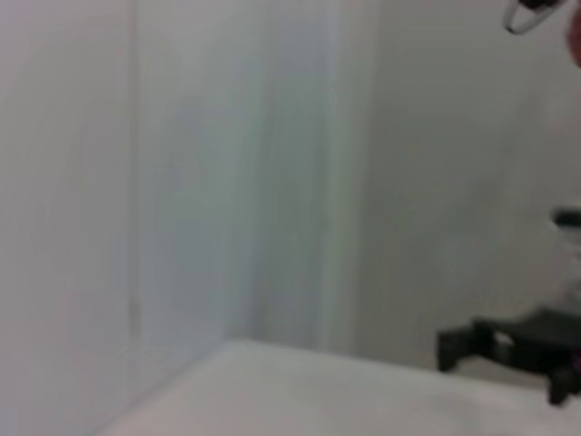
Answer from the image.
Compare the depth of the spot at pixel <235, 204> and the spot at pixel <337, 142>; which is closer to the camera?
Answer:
spot at pixel <235, 204>
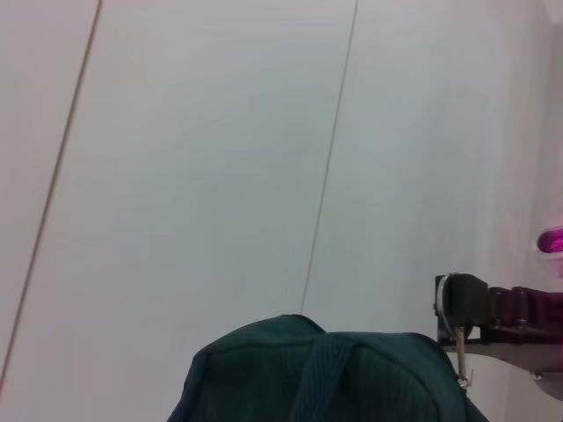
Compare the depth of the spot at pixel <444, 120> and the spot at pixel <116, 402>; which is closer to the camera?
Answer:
spot at pixel <116, 402>
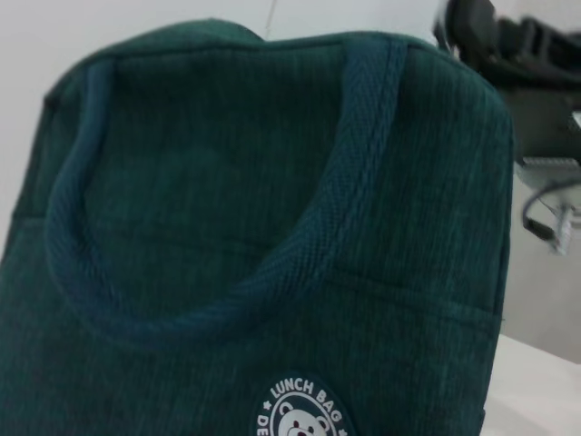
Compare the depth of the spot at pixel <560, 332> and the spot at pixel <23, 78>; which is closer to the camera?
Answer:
spot at pixel <23, 78>
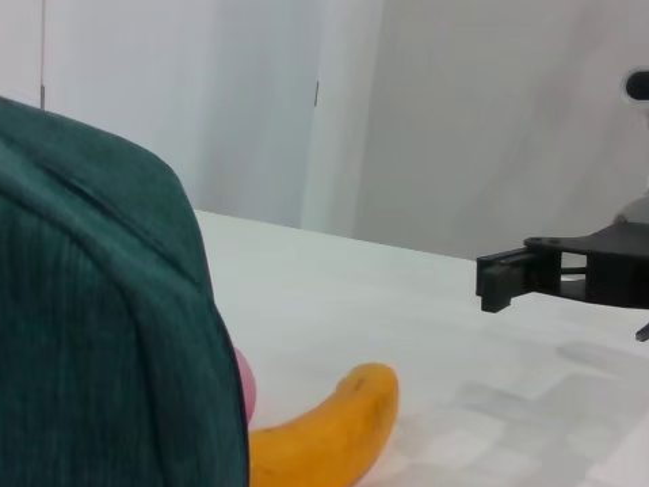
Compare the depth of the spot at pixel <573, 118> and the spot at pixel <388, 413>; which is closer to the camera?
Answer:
spot at pixel <388, 413>
